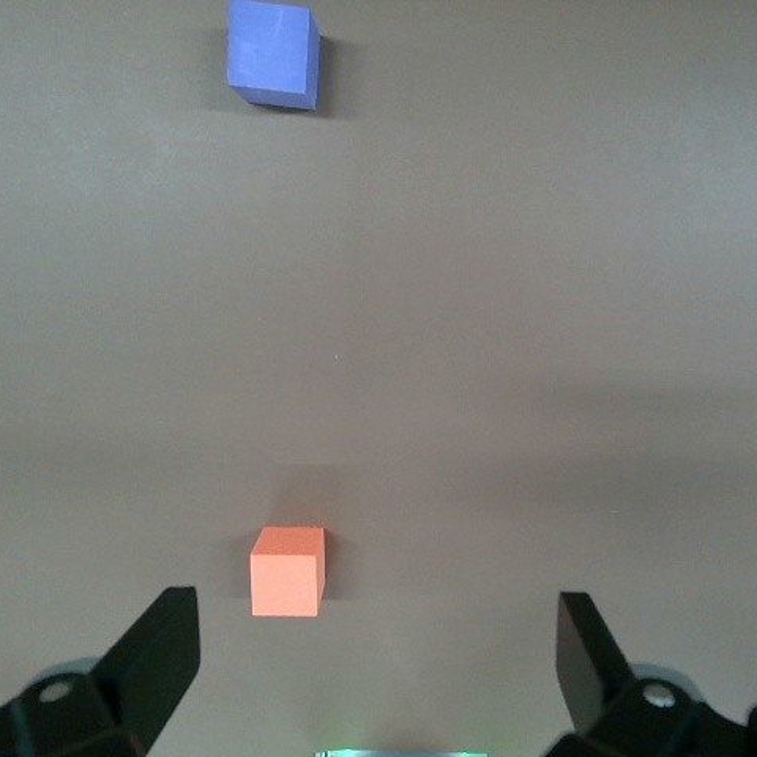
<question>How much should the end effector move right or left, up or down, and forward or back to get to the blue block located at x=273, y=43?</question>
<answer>Left by 3.9 in; up by 10.9 in; forward by 12.8 in.</answer>
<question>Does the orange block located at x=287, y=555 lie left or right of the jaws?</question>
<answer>Left.</answer>
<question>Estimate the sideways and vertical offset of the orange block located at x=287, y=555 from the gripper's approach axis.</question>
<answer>Left by 4.3 in; down by 5.7 in.</answer>
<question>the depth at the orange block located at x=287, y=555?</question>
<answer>22.0 in.</answer>
